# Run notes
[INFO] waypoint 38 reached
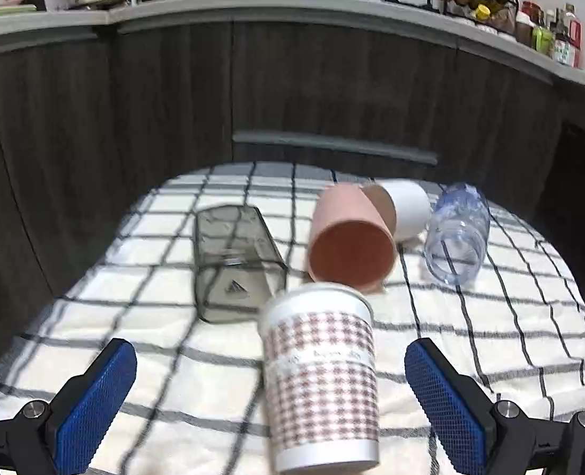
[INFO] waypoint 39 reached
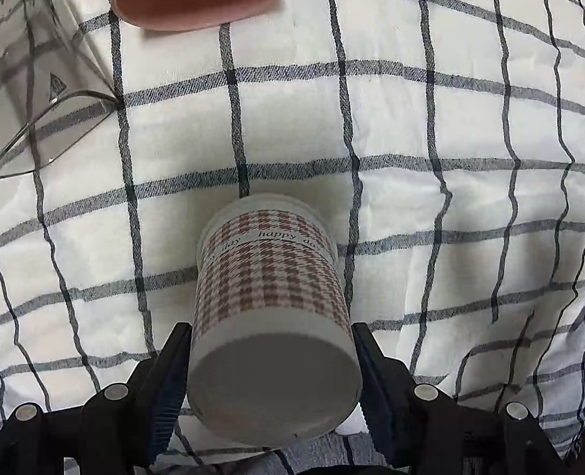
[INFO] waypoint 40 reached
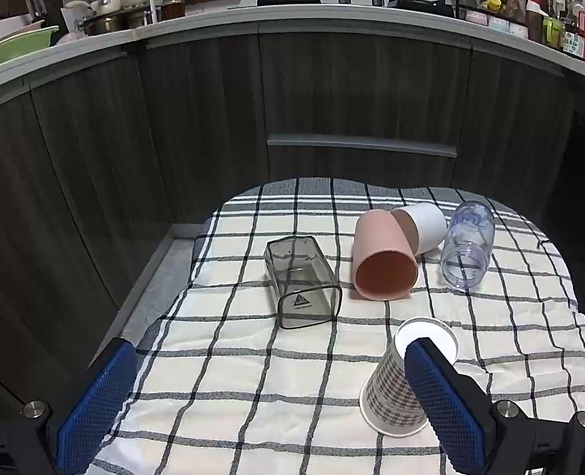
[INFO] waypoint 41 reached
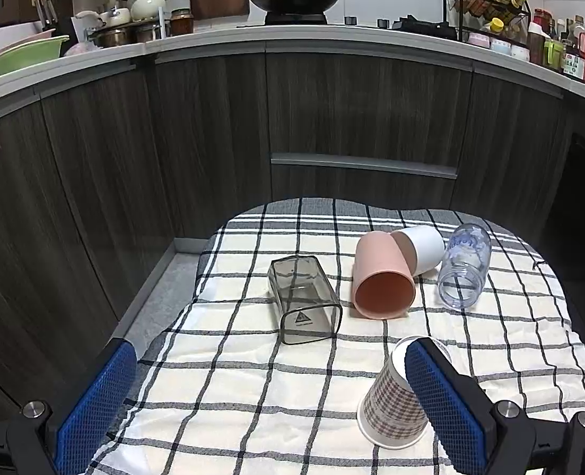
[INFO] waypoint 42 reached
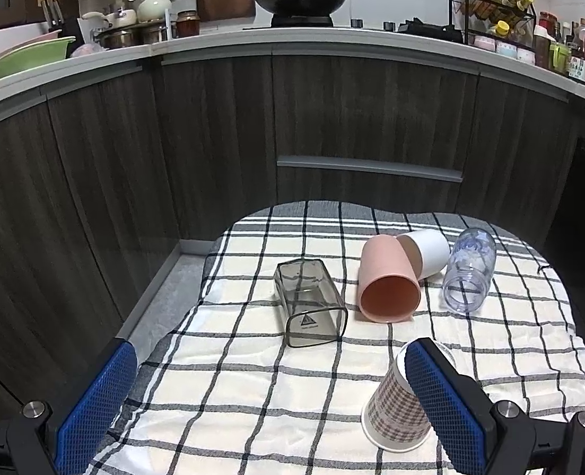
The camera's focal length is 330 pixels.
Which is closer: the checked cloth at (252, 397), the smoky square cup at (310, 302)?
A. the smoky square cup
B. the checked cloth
B

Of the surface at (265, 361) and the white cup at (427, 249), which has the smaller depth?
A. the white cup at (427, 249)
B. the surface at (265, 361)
B

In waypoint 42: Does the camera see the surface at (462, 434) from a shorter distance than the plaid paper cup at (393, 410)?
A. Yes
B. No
A

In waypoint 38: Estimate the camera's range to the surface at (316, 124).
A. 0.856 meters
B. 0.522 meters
A

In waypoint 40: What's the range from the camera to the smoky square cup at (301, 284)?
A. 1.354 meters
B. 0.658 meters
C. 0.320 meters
C

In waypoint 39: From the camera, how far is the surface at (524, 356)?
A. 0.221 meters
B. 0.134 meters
A

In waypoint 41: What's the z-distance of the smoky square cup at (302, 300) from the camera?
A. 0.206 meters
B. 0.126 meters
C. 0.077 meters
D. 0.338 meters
D

